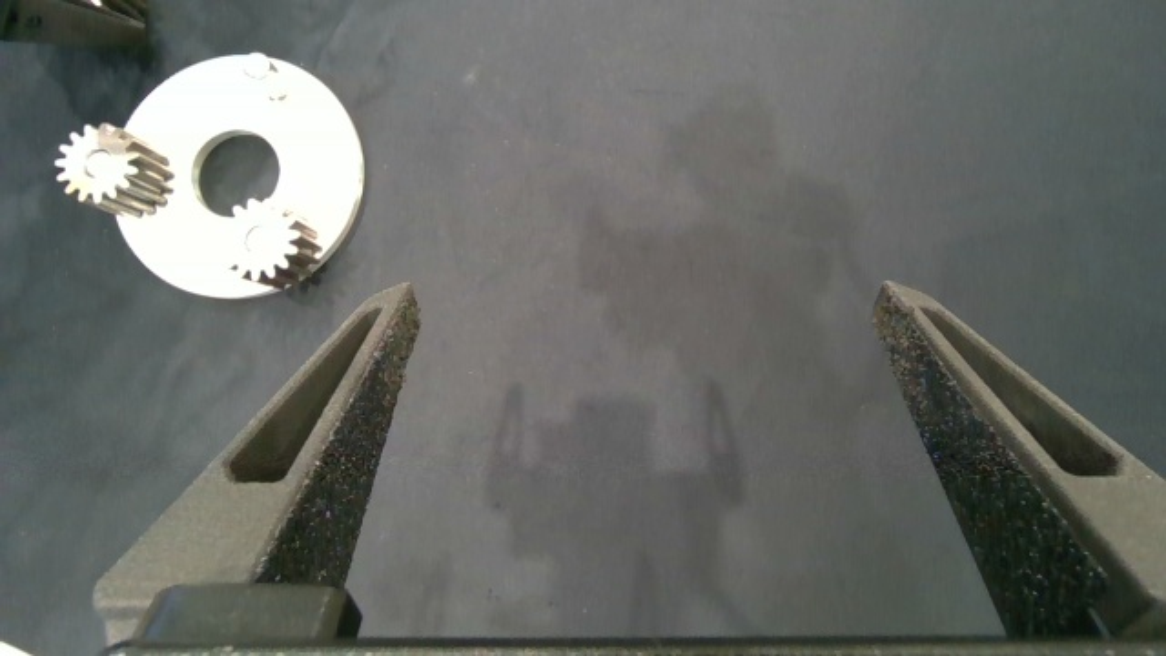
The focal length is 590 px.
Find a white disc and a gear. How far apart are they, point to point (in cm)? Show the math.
White disc: pixel (228, 99), depth ≈ 32.9 cm
Gear: pixel (115, 172), depth ≈ 30.2 cm
Difference across the image ≈ 6.3 cm
Depth difference = 32.9 - 30.2 = 2.7 cm
Straight-line distance = √(difference across the image² + depth difference²) = √(6.3² + 2.7²) = 6.9 cm
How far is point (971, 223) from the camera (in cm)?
32.3
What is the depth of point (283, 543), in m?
0.071
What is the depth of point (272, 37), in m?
0.344
